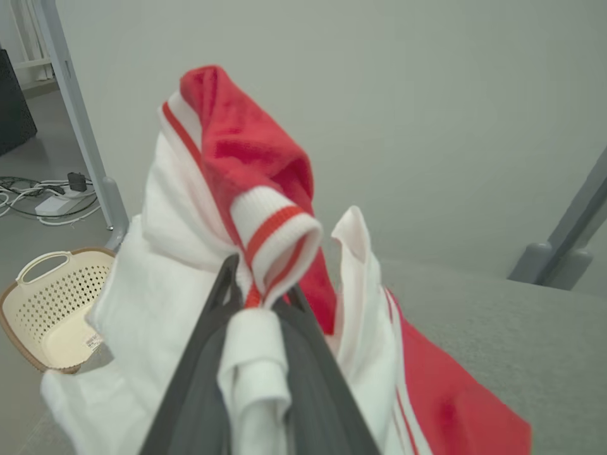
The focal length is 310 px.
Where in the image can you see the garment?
(250, 208)

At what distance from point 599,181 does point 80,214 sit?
136.9 centimetres

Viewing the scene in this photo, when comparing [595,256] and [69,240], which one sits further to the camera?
[69,240]

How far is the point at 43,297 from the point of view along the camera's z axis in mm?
592

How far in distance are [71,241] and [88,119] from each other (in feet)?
1.486

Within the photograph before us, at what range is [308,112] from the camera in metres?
0.576

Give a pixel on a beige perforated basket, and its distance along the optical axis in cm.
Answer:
(55,309), 60.9 cm

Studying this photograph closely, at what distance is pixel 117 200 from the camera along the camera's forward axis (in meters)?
0.767

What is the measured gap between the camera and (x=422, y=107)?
0.541 metres

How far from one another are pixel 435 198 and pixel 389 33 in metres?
0.298

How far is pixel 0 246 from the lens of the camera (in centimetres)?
84.6

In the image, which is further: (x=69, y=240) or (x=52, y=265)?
(x=69, y=240)

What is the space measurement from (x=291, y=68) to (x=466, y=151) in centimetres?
33.0

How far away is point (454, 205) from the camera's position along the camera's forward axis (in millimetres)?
624

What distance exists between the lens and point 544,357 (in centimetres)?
24.6

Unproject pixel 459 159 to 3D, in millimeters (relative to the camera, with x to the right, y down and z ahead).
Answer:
(269, -117, 577)

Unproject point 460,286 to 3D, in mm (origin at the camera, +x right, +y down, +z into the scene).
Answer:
(151, 58, 316)

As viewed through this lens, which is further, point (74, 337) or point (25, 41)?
point (25, 41)

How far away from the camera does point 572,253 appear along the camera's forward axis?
0.623 meters
